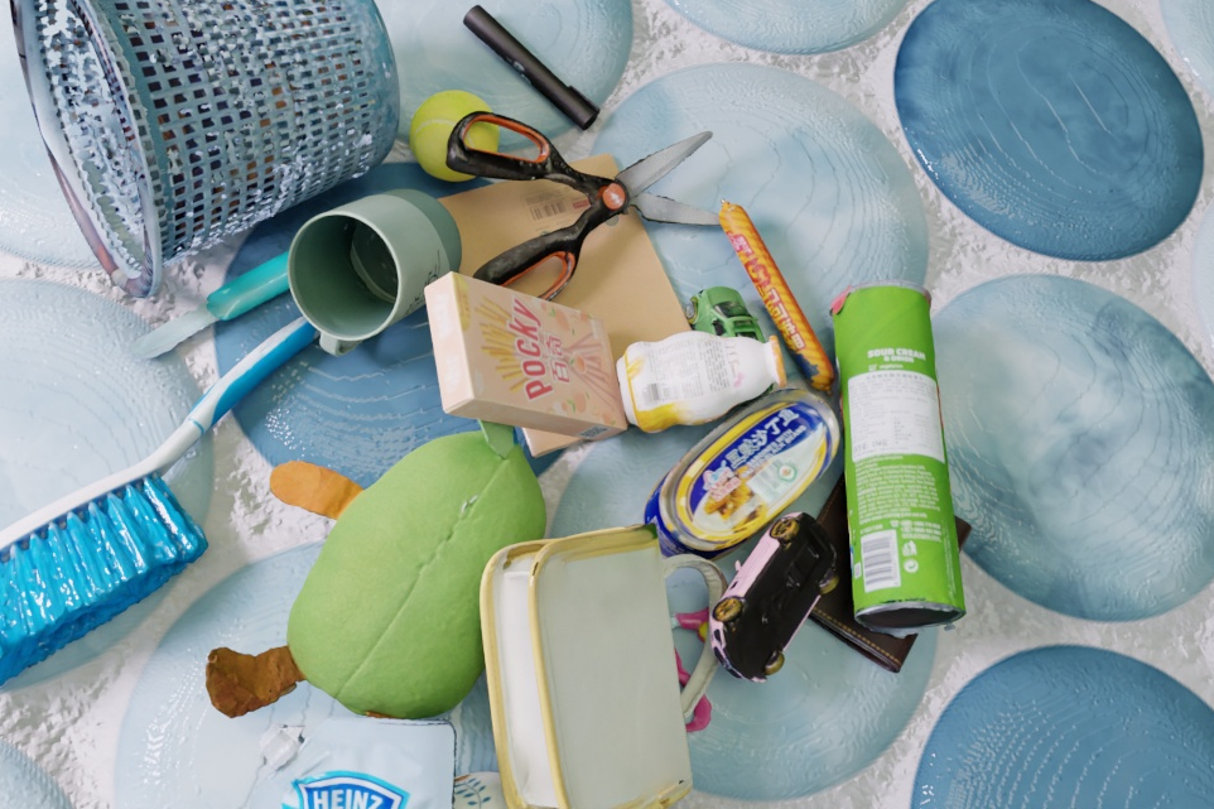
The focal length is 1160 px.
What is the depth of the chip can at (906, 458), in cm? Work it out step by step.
Edge pixels: (877, 285), (911, 630)
Real size across the view ≈ 23.4 cm
Size in the image = √((911 - 877)² + (630 - 285)²) = 347 px
Depth = focal length · real size / size in the image = 1160 · 23.4 / 347 = 78.2 cm
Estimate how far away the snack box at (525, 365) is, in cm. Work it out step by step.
Edge pixels: (426, 286), (626, 427)
Real size across the view ≈ 15.7 cm
Size in the image = √((626 - 426)² + (427 - 286)²) = 245 px
Depth = focal length · real size / size in the image = 1160 · 15.7 / 245 = 74.3 cm
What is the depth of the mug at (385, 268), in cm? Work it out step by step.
Edge pixels: (296, 303), (453, 218)
Real size across the view ≈ 12.0 cm
Size in the image = √((453 - 296)² + (303 - 218)²) = 179 px
Depth = focal length · real size / size in the image = 1160 · 12.0 / 179 = 77.8 cm
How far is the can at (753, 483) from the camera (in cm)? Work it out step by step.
Edge pixels: (660, 545), (827, 403)
Real size across the view ≈ 14.9 cm
Size in the image = √((827 - 660)² + (545 - 403)²) = 219 px
Depth = focal length · real size / size in the image = 1160 · 14.9 / 219 = 78.9 cm
